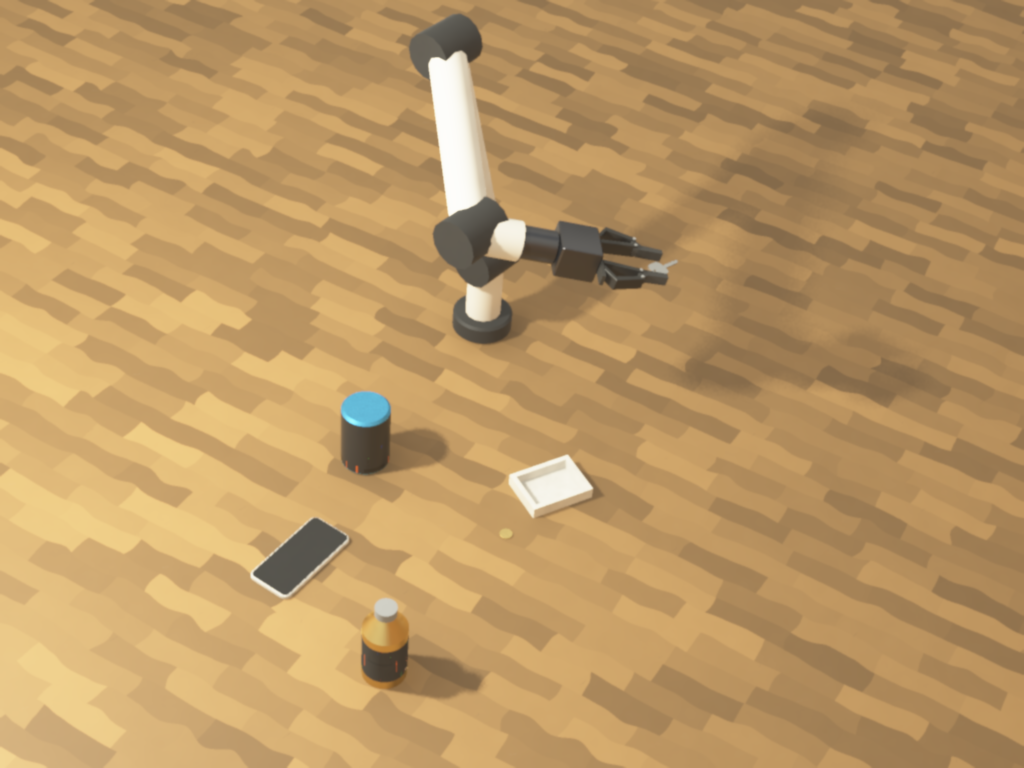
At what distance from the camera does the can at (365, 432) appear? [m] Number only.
2.40

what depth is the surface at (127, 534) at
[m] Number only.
2.35

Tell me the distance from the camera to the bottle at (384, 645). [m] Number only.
2.13

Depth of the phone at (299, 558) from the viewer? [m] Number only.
2.33

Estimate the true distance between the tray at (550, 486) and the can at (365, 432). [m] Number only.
0.29

